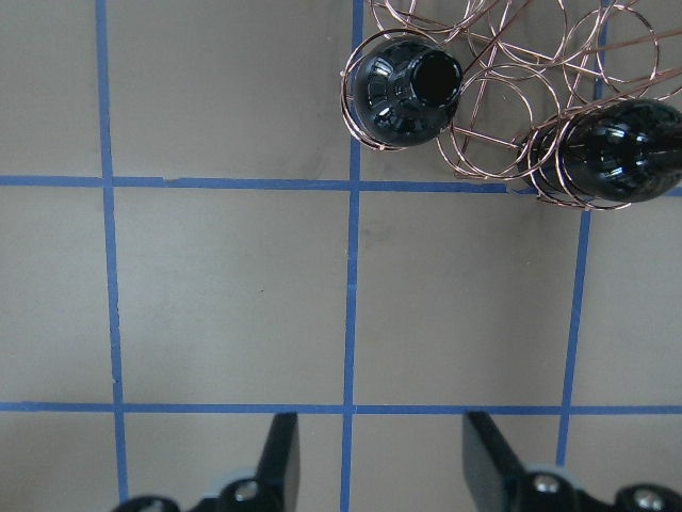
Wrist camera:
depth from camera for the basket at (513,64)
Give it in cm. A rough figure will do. 47 cm.
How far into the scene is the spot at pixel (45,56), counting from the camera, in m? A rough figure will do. 0.47 m.
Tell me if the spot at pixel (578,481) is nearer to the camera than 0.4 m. No.
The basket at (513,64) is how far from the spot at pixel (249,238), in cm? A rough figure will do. 31 cm.
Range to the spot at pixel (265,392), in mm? 529 mm.
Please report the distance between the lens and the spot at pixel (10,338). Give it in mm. 514 mm.
